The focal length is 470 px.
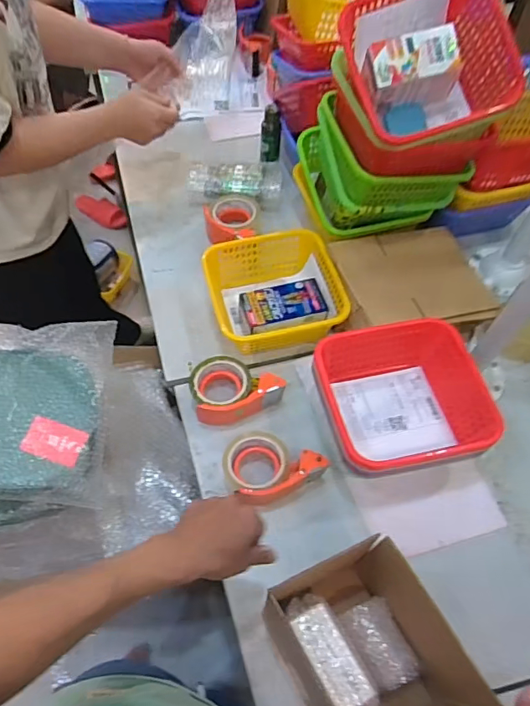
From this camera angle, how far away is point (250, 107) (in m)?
1.304

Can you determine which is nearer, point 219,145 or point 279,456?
point 279,456

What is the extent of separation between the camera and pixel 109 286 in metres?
1.892

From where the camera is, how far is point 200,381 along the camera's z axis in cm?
77.3

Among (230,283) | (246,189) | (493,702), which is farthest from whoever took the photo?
(246,189)

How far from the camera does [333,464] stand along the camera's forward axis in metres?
0.742

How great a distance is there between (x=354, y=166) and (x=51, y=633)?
79.0cm

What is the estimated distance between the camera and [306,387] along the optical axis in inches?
32.08

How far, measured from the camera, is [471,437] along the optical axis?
69.5cm

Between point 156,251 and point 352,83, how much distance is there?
1.439 ft

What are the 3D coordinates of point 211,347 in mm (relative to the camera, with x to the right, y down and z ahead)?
(-104, 4, 879)

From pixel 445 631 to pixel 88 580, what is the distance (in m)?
0.363

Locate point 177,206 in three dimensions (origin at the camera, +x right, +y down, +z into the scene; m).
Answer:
(-0.194, -0.290, 1.075)

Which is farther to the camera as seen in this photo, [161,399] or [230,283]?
[230,283]

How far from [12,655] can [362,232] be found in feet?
2.841

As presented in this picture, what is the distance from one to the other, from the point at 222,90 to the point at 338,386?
0.881m

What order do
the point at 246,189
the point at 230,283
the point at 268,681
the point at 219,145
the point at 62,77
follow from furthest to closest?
the point at 62,77, the point at 219,145, the point at 246,189, the point at 230,283, the point at 268,681

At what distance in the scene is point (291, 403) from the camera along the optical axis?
0.804 meters

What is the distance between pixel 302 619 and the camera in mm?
516

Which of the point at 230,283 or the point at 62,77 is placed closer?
the point at 230,283

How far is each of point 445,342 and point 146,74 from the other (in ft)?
2.590

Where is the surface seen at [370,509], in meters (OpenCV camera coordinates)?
(0.171, 0.267, 0.754)

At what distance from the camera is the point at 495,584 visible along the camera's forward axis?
0.677 m
